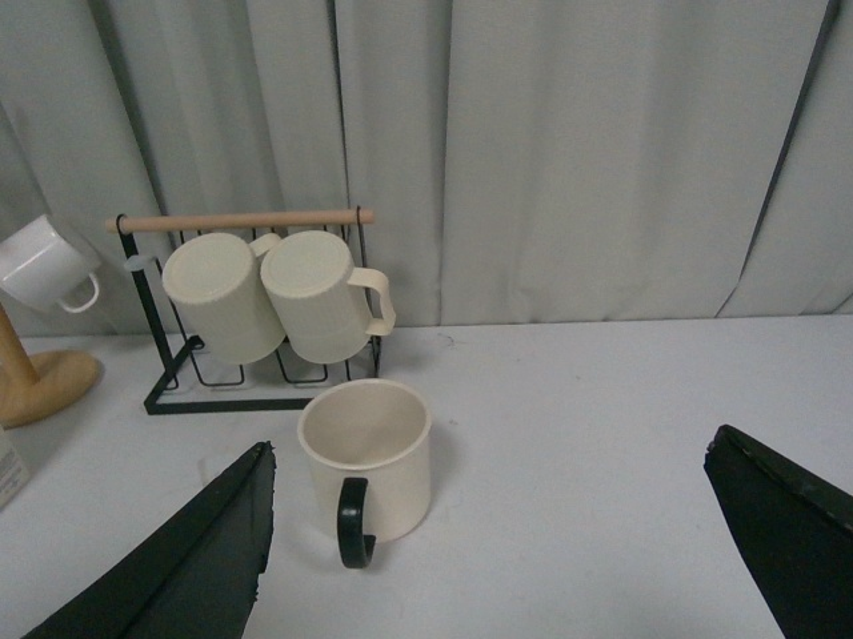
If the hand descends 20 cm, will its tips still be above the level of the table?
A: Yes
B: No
A
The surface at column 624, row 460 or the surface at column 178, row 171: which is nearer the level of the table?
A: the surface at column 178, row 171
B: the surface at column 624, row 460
B
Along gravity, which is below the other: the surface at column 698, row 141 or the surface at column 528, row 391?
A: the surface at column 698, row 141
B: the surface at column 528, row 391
B
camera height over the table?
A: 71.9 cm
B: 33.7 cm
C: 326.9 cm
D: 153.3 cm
B
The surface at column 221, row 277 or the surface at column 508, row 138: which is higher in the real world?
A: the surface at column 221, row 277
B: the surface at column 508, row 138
B
